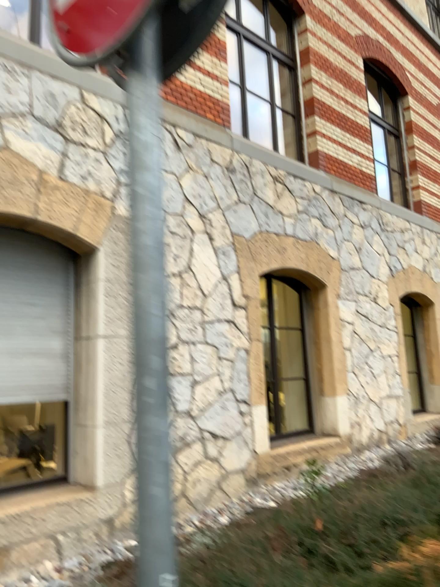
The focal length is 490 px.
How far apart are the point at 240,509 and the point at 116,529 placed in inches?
46.5

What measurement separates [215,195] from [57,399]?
8.10 ft

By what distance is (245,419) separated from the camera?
4.79 meters

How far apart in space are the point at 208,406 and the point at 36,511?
1.71 m

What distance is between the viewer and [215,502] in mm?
4336

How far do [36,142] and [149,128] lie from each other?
2906mm

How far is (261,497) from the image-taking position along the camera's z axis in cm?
443

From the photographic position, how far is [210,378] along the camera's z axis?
4.55 meters

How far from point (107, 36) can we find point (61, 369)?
10.7 feet

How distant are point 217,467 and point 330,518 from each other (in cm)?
161

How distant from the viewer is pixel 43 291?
12.8 feet

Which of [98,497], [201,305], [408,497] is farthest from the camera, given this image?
[201,305]

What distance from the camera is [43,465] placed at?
3.76 metres

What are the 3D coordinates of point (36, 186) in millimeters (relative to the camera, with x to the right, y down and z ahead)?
(-1340, -745, 3609)

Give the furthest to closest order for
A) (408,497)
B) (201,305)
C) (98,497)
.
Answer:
(201,305)
(98,497)
(408,497)

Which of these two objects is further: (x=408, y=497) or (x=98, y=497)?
(x=98, y=497)

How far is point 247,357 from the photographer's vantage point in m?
4.94

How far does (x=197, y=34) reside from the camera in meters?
1.20

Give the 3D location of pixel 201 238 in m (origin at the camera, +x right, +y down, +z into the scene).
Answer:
(-0.17, -0.46, 4.70)

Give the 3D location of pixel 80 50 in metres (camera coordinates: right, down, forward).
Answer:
(-0.31, -0.53, 1.10)

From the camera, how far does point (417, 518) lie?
2.85m
